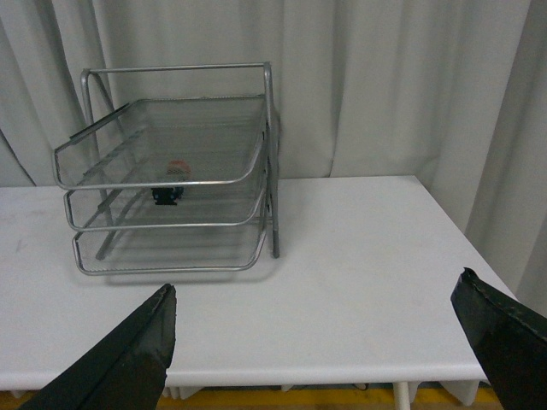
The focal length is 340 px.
I want to know how far point (334,296) is from the camera. Reply in plain English.
=> By my estimate, point (334,296) is 45.5 centimetres from the camera.
Is point (328,366) further away from the camera than point (296,221)?
=> no
Please give distance of point (305,122) from point (334,296). Reply in plain English.
=> The straight-line distance between point (305,122) and point (334,296) is 37.3 centimetres.
Point (165,103) — depth? Reply in plain English.
=> Measured from the camera, point (165,103) is 63.4 centimetres away.
Quick one: depth of point (170,91)? Reply in plain English.
=> The distance from the camera to point (170,91) is 63.2 centimetres.
What's the 3D distance point (170,91) to point (296,221)? Reply in plain English.
=> The direct distance between point (170,91) and point (296,221) works out to 33.6 centimetres.
Report the depth value at point (187,361). Reply in plain English.
=> The camera depth at point (187,361) is 37.8 centimetres.
Depth estimate for point (305,122), please. Reply in plain English.
=> The distance from the camera to point (305,122) is 68.7 centimetres.
